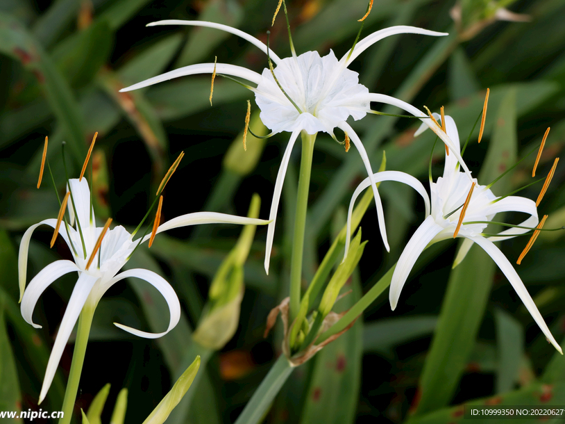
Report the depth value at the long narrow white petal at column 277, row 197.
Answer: 12.6 inches
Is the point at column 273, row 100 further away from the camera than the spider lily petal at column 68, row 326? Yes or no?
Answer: Yes
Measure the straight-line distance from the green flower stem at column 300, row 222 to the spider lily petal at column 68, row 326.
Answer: 5.4 inches
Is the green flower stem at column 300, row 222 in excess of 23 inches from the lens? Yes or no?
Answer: No
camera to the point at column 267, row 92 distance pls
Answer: 15.0 inches
